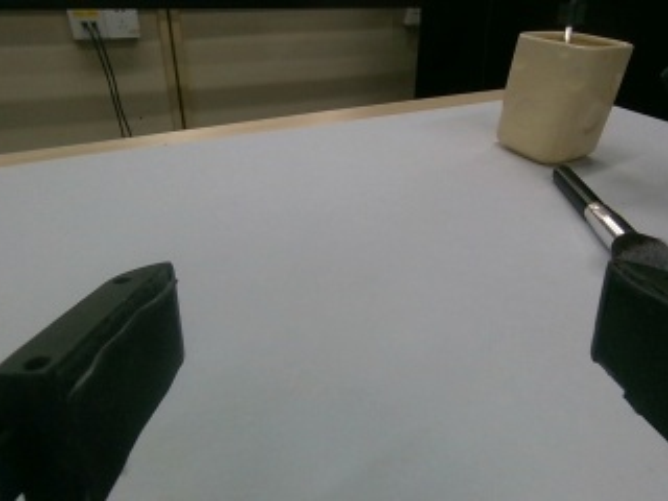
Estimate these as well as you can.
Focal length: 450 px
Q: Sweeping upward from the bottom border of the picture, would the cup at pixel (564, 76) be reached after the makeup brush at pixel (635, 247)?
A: yes
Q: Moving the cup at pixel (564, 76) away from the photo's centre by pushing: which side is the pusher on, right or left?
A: left
